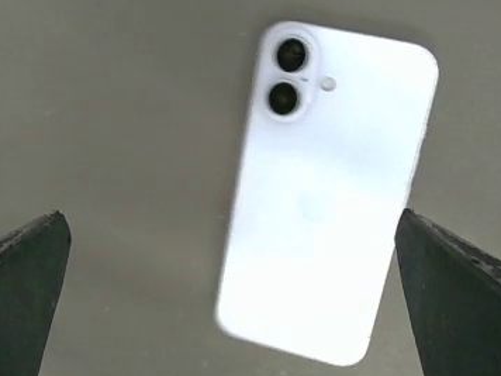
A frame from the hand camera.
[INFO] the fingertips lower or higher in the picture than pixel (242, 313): higher
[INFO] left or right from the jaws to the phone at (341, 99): right
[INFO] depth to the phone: 22.7 cm
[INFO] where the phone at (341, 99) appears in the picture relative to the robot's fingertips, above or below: above
